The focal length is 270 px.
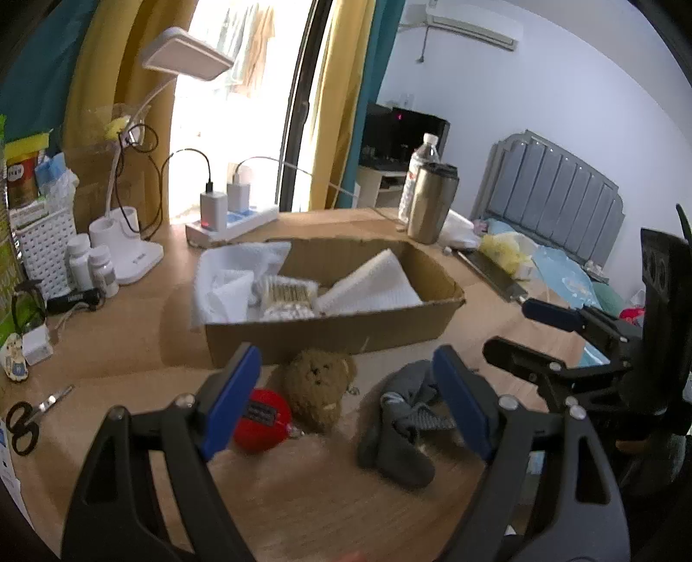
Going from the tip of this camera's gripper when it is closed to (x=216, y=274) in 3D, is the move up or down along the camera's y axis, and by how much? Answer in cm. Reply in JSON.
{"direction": "up", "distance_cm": 4.0}

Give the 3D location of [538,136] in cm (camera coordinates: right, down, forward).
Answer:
(158.3, -117.0, 148.6)

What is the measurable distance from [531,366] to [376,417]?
0.138 m

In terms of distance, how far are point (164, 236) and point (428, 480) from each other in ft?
1.631

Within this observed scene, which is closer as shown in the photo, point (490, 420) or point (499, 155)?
point (490, 420)

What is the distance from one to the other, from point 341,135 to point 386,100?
1.234 meters

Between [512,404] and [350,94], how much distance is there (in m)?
1.204

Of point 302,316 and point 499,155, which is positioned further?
point 499,155

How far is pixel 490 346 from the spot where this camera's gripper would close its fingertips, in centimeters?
9.0

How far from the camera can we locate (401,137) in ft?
5.716

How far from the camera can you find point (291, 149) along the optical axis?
1.207 meters

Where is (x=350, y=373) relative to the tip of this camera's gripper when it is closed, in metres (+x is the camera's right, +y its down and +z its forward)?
(0.006, 0.046, 0.090)

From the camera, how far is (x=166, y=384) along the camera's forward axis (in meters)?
0.181

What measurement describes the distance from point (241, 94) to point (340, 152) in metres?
0.844

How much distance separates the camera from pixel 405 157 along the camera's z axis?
178.2 centimetres

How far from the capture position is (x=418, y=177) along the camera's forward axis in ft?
1.613

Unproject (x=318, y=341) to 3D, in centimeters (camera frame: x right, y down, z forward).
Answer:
(-2.2, 5.3, 22.3)

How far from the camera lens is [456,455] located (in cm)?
17.6

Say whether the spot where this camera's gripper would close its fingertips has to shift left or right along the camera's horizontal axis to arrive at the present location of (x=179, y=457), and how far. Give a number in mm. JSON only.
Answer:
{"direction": "left", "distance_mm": 43}

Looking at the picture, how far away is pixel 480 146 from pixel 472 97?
439 mm

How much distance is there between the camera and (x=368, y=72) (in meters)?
0.935

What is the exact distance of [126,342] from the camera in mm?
198

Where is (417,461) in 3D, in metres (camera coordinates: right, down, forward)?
(0.054, 0.134, 0.157)

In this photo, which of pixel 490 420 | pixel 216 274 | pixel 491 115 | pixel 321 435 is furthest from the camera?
pixel 491 115

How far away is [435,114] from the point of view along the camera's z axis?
178.4 centimetres

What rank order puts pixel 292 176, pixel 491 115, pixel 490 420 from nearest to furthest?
pixel 490 420, pixel 292 176, pixel 491 115
